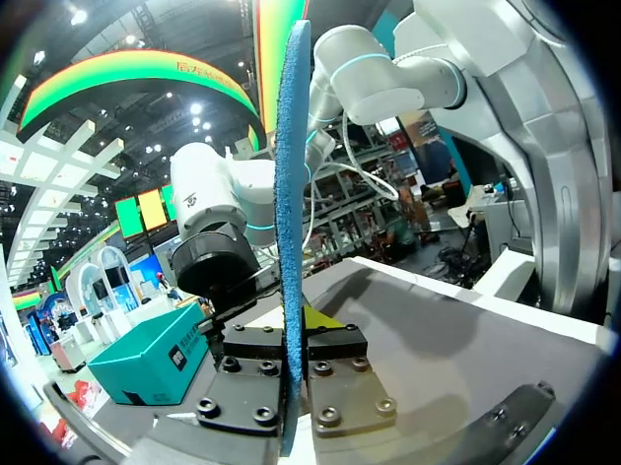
What depth does the camera see the spot at pixel [448, 236] at (feet)? Just the number. 8
Which is farther from the spot the photo was taken from, the insole @ [289, 221] or the spot at pixel [480, 200]? spot at pixel [480, 200]
distance the insole @ [289, 221] and the spot at pixel [480, 200]
Answer in feet. Just the number. 4
What's the difference between how far the spot at pixel [333, 236] is and how far the spot at pixel [265, 208] is from the camera (feet)? Just the number. 7
Range to the spot at pixel [151, 101] (feet)? Just the number. 10
From the spot at pixel [265, 208], how far is the spot at pixel [122, 233] (feet)? Just the number. 24
